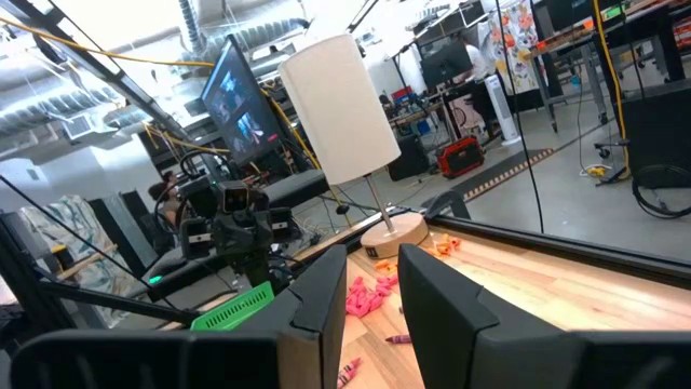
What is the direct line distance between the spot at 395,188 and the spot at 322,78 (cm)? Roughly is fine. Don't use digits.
three hundred ninety-four centimetres

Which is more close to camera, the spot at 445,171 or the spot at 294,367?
the spot at 294,367

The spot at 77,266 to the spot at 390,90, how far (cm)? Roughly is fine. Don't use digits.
four hundred twenty-one centimetres

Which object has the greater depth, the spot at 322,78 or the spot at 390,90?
the spot at 390,90

